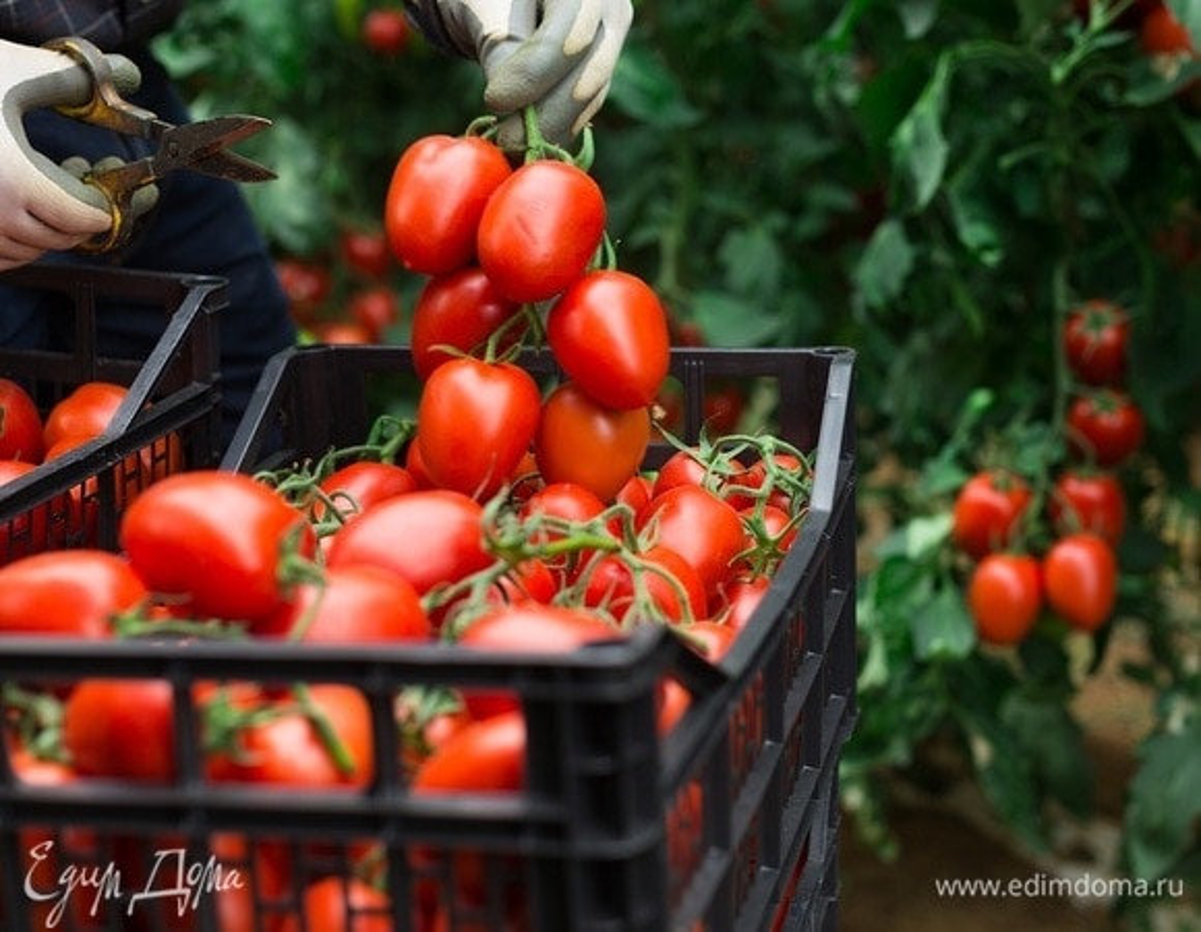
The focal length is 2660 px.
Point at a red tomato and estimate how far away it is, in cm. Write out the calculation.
Location: (214, 541)
Endpoints: (121, 522), (309, 556)
Span in the image = sqrt((309 - 121)^2 + (556 - 522)^2) = 191 px
True span ≈ 8.0 cm
Distance = focal length * true span / span in the image = 2660 * 8.0 / 191 = 111.4 cm
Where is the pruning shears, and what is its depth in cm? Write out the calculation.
Location: (162, 133)
Endpoints: (46, 46), (270, 179)
Span in the image = sqrt((270 - 46)^2 + (179 - 46)^2) = 261 px
True span ≈ 13.3 cm
Distance = focal length * true span / span in the image = 2660 * 13.3 / 261 = 135.5 cm
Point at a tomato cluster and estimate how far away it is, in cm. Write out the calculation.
Location: (1057, 498)
Endpoints: (1007, 643), (1123, 311)
Span in the image = sqrt((1123 - 1007)^2 + (643 - 311)^2) = 352 px
True span ≈ 25.5 cm
Distance = focal length * true span / span in the image = 2660 * 25.5 / 352 = 192.7 cm
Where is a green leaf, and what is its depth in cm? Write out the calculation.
Location: (922, 141)
Endpoints: (910, 210), (945, 52)
Span in the image = sqrt((945 - 910)^2 + (210 - 52)^2) = 162 px
True span ≈ 11.1 cm
Distance = focal length * true span / span in the image = 2660 * 11.1 / 162 = 182.3 cm
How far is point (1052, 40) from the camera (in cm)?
196.3
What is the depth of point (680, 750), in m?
1.035
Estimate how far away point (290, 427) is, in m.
1.428
